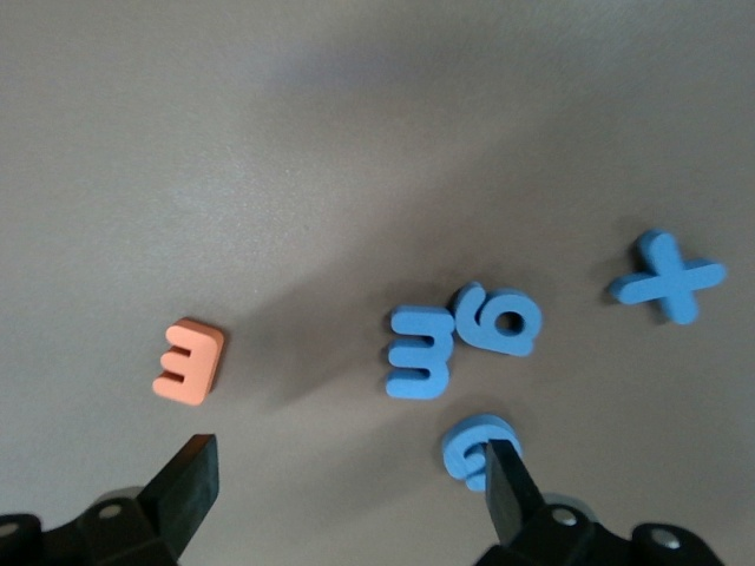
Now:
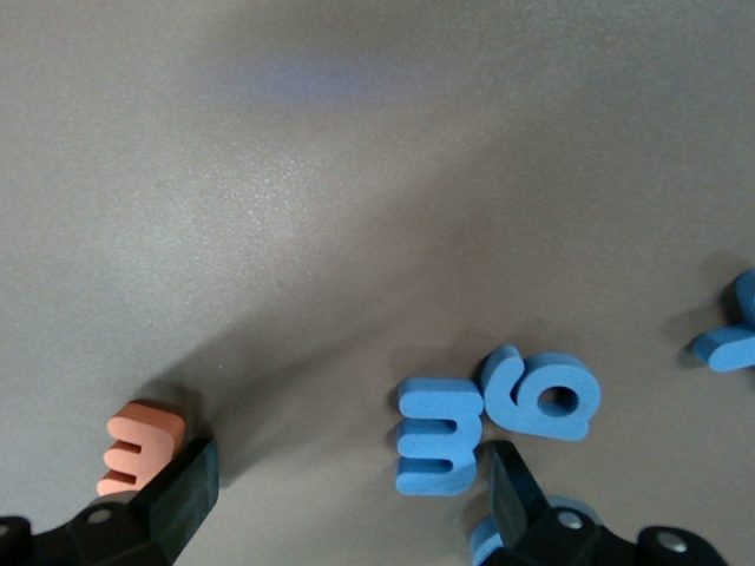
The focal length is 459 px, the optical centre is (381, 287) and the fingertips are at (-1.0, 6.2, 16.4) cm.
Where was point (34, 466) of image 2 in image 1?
[102, 370]
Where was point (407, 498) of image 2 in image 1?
[395, 401]
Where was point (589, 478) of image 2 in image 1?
[534, 390]
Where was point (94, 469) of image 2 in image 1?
[150, 373]
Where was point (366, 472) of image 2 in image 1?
[364, 380]
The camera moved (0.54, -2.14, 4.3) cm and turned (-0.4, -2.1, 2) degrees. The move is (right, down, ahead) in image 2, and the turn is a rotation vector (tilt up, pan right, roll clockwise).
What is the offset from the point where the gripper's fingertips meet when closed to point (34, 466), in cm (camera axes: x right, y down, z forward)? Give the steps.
Same point in image 1: (102, 370)
Lens distortion: small
Without the rotation = (102, 370) rotated by (0.4, 2.1, -2) degrees = (128, 374)
Disparity in x = 128 - 34 = 94 px
Pixels from centre = 128 - 381 = -253 px
Depth = (focal length * move right - pixels from centre * move ahead) / disparity = (459 * 0.54 - (-253) * 4.3) / 94 = (247.86 - (-1087.9)) / 94 = 1335.76 / 94 = 14.2 cm
Right of the camera = (x - centre x) * depth / focal length = (34 - 381) * 14.2 / 459 = -10.7 cm
Down from the camera = (y - centre y) * depth / focal length = (466 - 287) * 14.2 / 459 = 5.5 cm
From the fingertips = (right, down, depth) - fingertips = (-10.7, 5.5, 14.2) - (-1.0, 6.2, 16.4) = (-9.7, -0.7, -2.2) cm
If I closed now, would that point be between the fingertips? no
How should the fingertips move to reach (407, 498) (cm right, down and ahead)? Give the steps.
Same point in image 1: (395, 401)
Lens distortion: small
Without the rotation = (395, 401) rotated by (0.4, 2.1, -2) degrees = (416, 397)
Disparity in y = 397 - 498 = -101 px
Pixels from centre = 397 - 287 = 110 px
Depth = (focal length * move down - pixels from centre * move ahead) / disparity = (459 * (-2.14) - 110 * 4.3) / (-101) = (-982.26 - 473) / (-101) = -1455.26 / (-101) = 14.4 cm
Right of the camera = (x - centre x) * depth / focal length = (407 - 381) * 14.4 / 459 = 0.8 cm
Down from the camera = (y - centre y) * depth / focal length = (498 - 287) * 14.4 / 459 = 6.6 cm
From the fingertips = (right, down, depth) - fingertips = (0.8, 6.6, 14.4) - (-1.0, 6.2, 16.4) = (1.8, 0.4, -2.0) cm
If I closed now, would that point be between the fingertips? yes
